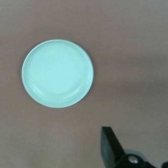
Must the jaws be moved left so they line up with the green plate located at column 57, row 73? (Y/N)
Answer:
N
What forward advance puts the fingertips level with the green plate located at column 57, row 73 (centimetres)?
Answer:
roughly 39.8 centimeters
